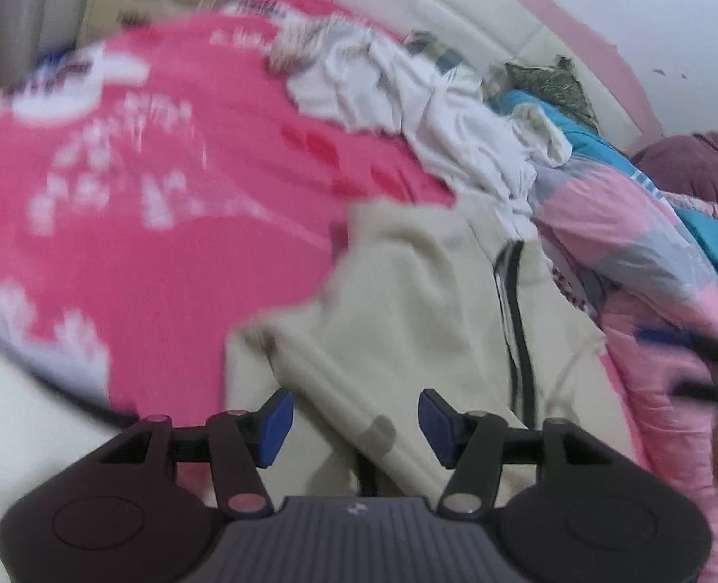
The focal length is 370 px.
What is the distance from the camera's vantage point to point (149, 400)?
17.2 cm

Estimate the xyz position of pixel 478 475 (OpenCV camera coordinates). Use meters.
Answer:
(0.026, 0.039, 0.067)

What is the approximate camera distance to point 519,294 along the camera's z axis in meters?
0.414

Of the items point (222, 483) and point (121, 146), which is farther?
point (121, 146)

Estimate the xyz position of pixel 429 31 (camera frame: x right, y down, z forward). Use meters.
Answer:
(0.250, -0.928, 1.040)

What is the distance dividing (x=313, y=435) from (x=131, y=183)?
233 mm

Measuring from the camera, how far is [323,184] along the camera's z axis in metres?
0.363

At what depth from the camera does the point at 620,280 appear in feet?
1.606

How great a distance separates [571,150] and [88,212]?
30.68 inches

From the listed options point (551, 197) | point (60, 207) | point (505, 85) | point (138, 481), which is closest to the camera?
point (138, 481)

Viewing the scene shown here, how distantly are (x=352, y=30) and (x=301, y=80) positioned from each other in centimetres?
15.5

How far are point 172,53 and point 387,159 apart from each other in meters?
0.333

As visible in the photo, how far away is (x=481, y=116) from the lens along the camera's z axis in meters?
0.519

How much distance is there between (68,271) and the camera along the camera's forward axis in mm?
178

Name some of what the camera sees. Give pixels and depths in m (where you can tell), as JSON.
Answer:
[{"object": "black zip", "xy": [515, 319], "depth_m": 0.373}, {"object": "cream jacket", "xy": [425, 280]}, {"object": "pink bedspread", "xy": [157, 196], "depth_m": 0.247}]

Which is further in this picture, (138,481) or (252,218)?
(252,218)

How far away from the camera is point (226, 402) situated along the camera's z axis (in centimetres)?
19.1

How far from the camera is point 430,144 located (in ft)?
1.648
